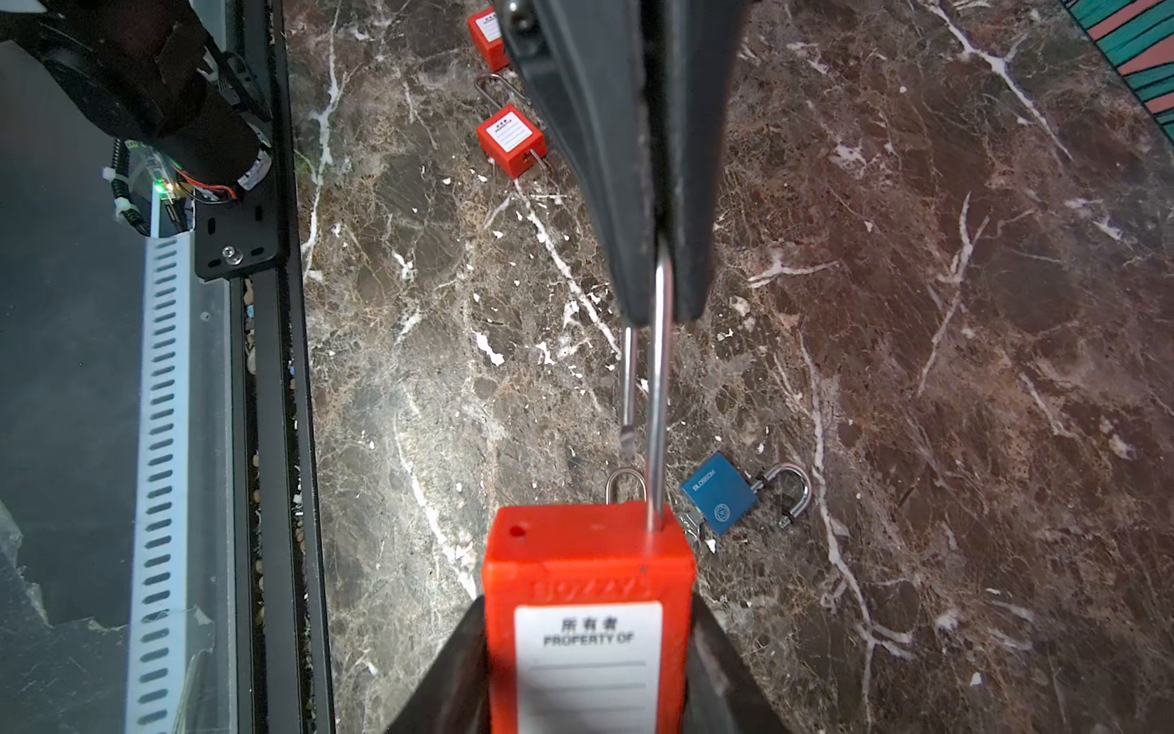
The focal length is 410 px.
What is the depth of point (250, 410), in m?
0.313
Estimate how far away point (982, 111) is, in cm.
34.7
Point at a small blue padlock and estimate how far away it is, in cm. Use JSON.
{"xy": [723, 495], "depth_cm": 26.5}
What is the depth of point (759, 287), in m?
0.316
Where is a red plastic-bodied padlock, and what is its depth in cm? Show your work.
Position in the image: (589, 582)
Endpoints: (486, 617), (690, 617)
Span in the image = 690 - 486 = 204 px
Physical span: about 3.8 cm
Distance = focal length * physical span / span in the image = 410 * 3.8 / 204 = 7.6 cm
